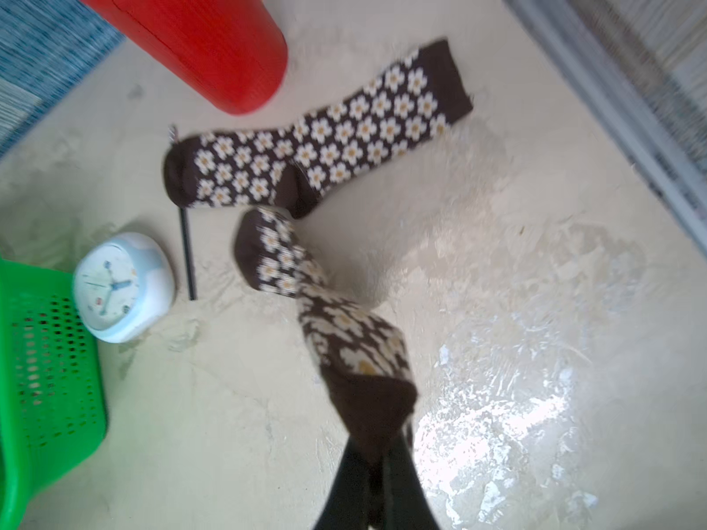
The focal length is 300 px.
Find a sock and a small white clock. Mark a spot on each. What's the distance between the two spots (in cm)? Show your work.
Sock: pixel (284, 166), depth ~ 30.9 cm
Small white clock: pixel (122, 277), depth ~ 31.3 cm
Offset across the image ~ 20.3 cm
Depth offset = 31.3 - 30.9 = 0.4 cm
Straight-line distance = sqrt(offset across the image**2 + depth offset**2) = sqrt(20.3**2 + 0.4**2) = 20.3 cm
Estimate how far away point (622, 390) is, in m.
0.24
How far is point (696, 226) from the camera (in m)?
0.24
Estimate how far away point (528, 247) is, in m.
0.26
